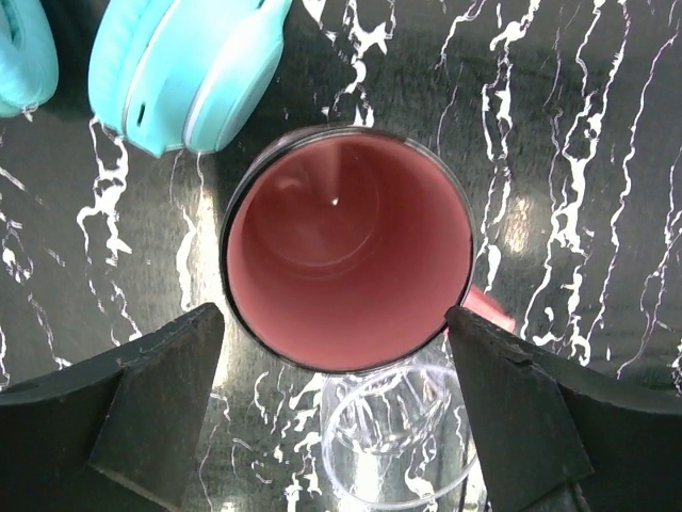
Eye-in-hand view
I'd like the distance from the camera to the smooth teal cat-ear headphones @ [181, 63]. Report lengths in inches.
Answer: Roughly 5.9 inches from the viewpoint.
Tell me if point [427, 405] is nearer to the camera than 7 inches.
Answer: no
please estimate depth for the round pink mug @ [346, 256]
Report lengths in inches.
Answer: It's roughly 10.0 inches from the lens.
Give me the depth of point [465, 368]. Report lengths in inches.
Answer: About 5.1 inches.
